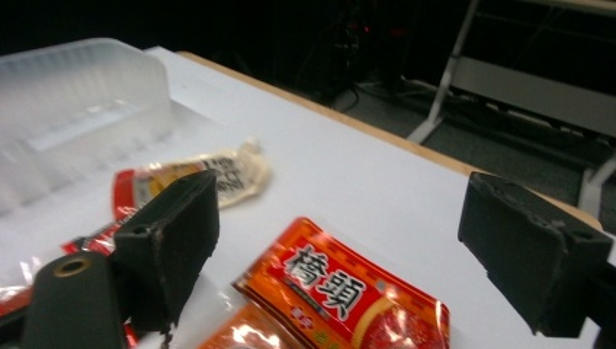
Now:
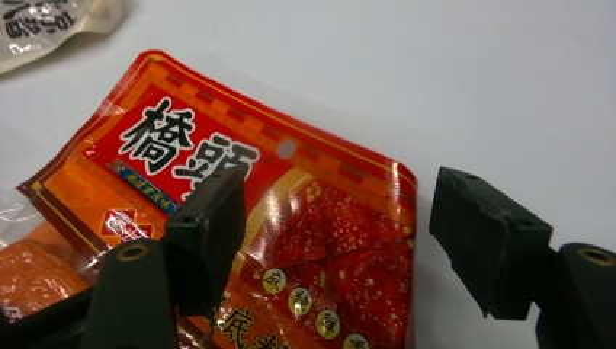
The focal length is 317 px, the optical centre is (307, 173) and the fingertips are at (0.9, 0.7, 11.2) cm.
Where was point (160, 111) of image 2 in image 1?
[307, 252]
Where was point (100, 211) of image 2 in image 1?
[286, 305]
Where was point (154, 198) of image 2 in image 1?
[309, 302]
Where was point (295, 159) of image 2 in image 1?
[386, 292]
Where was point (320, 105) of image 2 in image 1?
[387, 258]
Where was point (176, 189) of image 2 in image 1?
[319, 298]
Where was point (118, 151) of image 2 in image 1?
[284, 272]
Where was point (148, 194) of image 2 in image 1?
[306, 299]
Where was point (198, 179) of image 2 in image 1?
[331, 295]
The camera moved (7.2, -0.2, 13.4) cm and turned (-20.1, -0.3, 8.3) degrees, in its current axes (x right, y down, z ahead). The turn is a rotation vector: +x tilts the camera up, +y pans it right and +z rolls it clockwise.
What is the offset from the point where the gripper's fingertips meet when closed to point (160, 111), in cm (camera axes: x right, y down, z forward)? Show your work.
Match in image 1: (307, 252)
Lens distortion: small
Without the rotation = (307, 252) rotated by (20.1, 0.3, -8.3) degrees = (312, 139)
Shift in x = 312 - 160 = 152 px
Pixels from centre = 312 - 307 = 5 px
Depth = (focal length * move right - pixels from centre * move ahead) / shift = (317 * 7.2 - 5 * 13.4) / 152 = (2282.4 - 67) / 152 = 2215.4 / 152 = 14.6 cm
Right of the camera = (x - centre x) * depth / focal length = (160 - 307) * 14.6 / 317 = -6.8 cm
Down from the camera = (y - centre y) * depth / focal length = (111 - 173) * 14.6 / 317 = -2.9 cm
Offset = (right, down, depth) - fingertips = (-6.8, -2.9, 14.6) - (0.9, 0.7, 11.2) = (-7.7, -3.6, 3.4) cm
Between the fingers? no
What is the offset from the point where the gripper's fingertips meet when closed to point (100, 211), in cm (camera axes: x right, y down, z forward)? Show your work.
Match in image 1: (286, 305)
Lens distortion: small
Without the rotation = (286, 305) rotated by (20.1, 0.3, -8.3) degrees = (299, 189)
Shift in x = 299 - 100 = 199 px
Pixels from centre = 299 - 307 = -8 px
Depth = (focal length * move right - pixels from centre * move ahead) / shift = (317 * 7.2 - (-8) * 13.4) / 199 = (2282.4 - (-107.2)) / 199 = 2389.6 / 199 = 12.0 cm
Right of the camera = (x - centre x) * depth / focal length = (100 - 307) * 12.0 / 317 = -7.8 cm
Down from the camera = (y - centre y) * depth / focal length = (211 - 173) * 12.0 / 317 = 1.4 cm
Offset = (right, down, depth) - fingertips = (-7.8, 1.4, 12.0) - (0.9, 0.7, 11.2) = (-8.7, 0.7, 0.8) cm
Between the fingers? no
